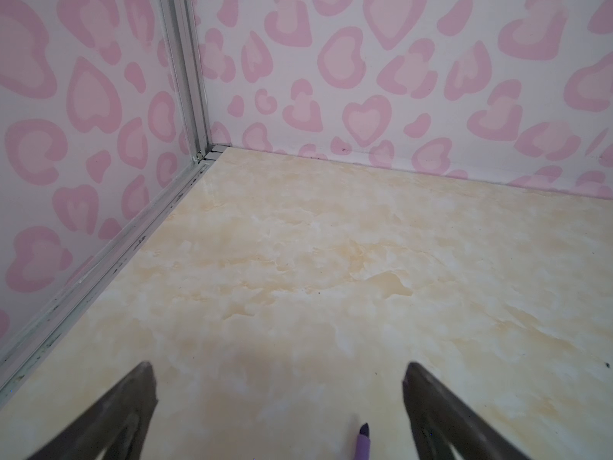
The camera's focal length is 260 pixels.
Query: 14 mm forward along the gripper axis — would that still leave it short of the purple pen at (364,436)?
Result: Yes.
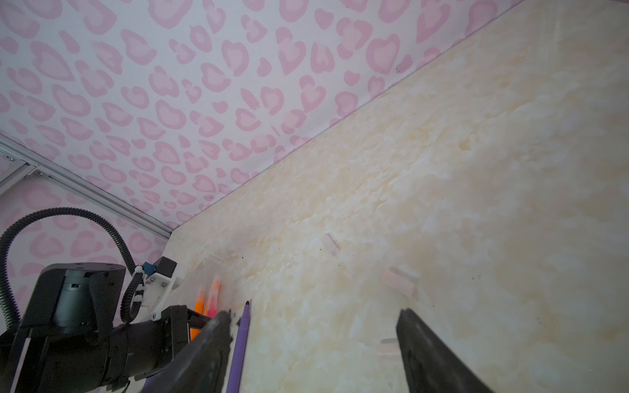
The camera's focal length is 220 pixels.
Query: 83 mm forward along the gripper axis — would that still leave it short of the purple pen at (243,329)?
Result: Yes.
